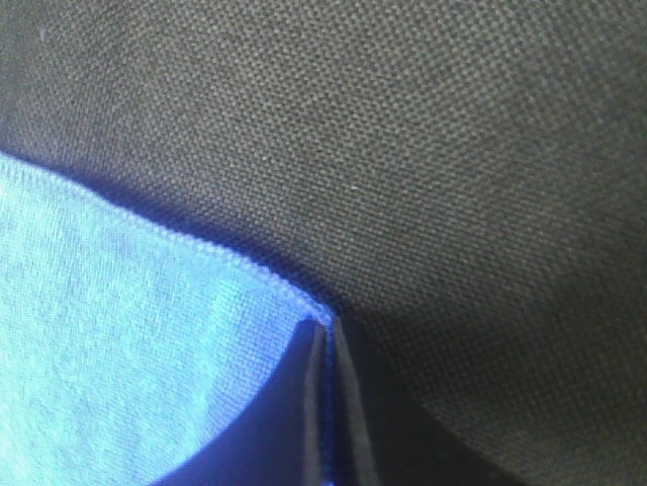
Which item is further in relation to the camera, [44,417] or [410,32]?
[44,417]

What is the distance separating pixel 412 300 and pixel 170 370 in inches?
2.40

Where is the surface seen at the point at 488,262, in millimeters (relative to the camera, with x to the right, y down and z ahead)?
(31, 7, 95)

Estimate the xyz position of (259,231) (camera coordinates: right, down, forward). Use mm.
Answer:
(-14, 1, 108)

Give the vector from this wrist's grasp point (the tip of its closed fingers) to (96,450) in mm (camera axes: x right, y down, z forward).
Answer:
(-58, 25, 9)

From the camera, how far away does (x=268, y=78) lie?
0.340 ft

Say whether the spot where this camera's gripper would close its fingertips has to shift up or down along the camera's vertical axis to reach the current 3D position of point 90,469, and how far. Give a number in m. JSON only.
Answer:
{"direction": "down", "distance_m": 0.031}

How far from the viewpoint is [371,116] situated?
0.098m

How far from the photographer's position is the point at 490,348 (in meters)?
0.097

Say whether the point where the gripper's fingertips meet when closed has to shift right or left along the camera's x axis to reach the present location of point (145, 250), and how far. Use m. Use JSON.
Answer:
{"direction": "left", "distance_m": 0.042}

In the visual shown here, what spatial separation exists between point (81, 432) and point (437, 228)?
0.104 metres

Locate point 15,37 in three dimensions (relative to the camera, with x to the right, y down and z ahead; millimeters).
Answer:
(-74, -45, 122)

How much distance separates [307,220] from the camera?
4.11 inches

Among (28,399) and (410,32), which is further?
(28,399)

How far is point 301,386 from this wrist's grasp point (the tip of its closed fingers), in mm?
35

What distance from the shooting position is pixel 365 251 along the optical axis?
102mm

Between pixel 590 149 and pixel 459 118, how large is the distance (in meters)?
0.023

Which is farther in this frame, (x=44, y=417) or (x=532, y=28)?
(x=44, y=417)

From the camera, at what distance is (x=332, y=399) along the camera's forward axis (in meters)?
0.103

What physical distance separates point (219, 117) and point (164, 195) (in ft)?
0.073

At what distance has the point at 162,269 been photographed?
4.66 inches

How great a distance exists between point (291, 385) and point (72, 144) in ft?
0.258

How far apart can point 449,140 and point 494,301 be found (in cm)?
3.1

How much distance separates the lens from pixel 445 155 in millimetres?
95

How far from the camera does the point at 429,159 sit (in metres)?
0.096
